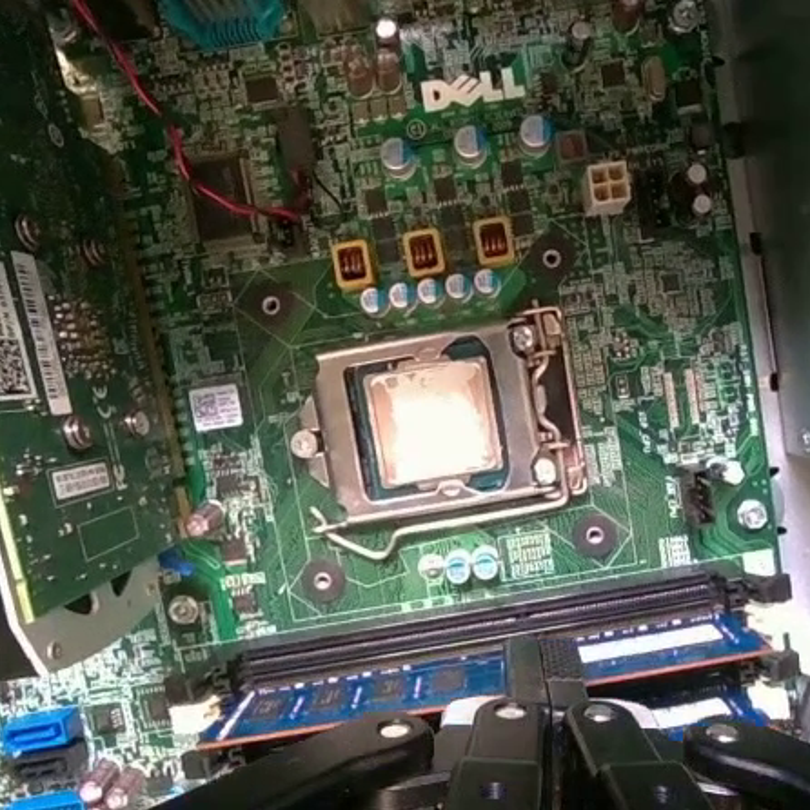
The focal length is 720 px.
**I'm wondering how far the green motherboard at (493, 300) is from the processor socket at (453, 422).**
0.034 metres

**I'm wondering whether the processor socket at (453, 422) is less wide than 0.082 metres. True or false?**
true

**Give the true size of the processor socket at (453, 422) along its longest axis.**
0.073 metres

